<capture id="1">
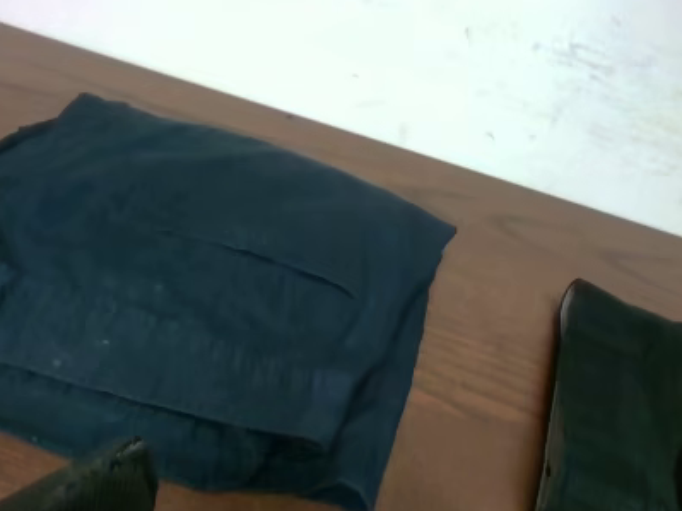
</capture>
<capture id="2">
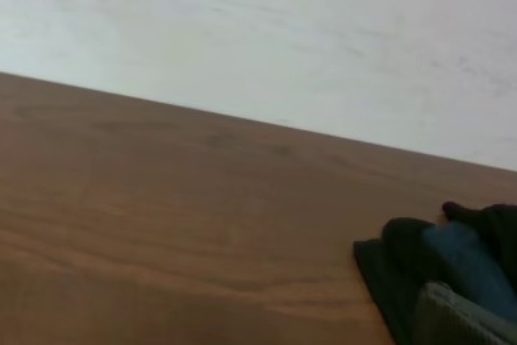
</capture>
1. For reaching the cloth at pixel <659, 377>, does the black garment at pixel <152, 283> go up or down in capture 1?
down
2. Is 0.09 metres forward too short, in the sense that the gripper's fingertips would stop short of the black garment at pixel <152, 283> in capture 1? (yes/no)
yes
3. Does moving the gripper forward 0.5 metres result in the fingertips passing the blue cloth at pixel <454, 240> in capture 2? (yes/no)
yes
